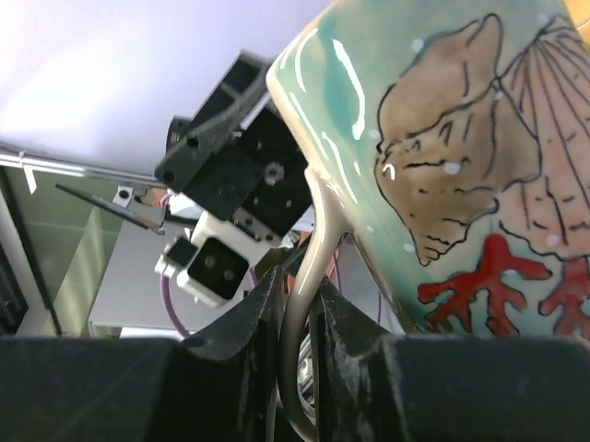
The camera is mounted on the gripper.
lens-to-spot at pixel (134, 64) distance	70 cm.
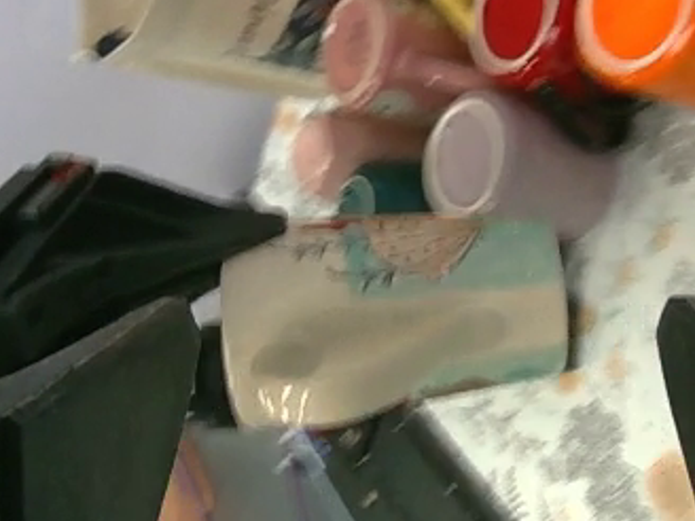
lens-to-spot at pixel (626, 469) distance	49 cm.
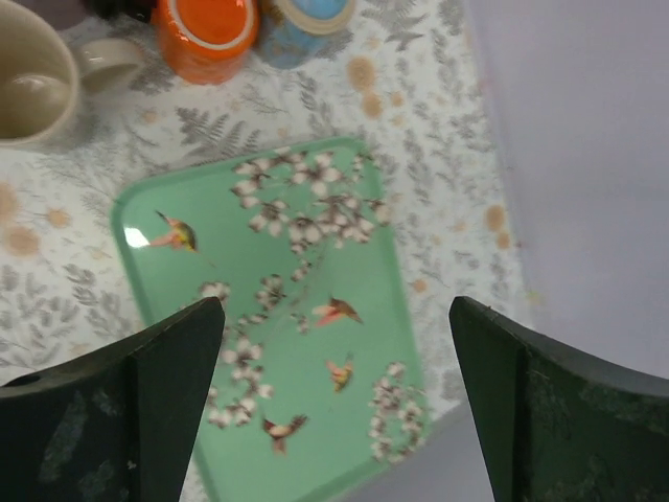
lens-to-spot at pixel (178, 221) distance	44 cm.
